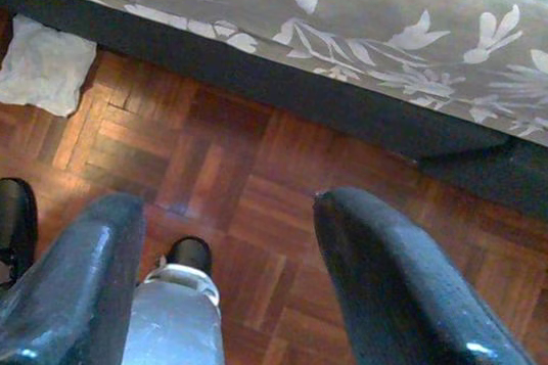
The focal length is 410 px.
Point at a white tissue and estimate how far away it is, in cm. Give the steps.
Pixel: (47, 62)
Opposite edges: (5, 56), (81, 84)
Apparent size = √((81 - 5)² + (84 - 56)²) = 81 px
True size ≈ 12.9 cm
Distance = focal length · true size / apparent size = 410 · 12.9 / 81 = 65.3 cm
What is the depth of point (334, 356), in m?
0.691
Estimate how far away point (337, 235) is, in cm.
9.1
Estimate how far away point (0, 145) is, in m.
0.674
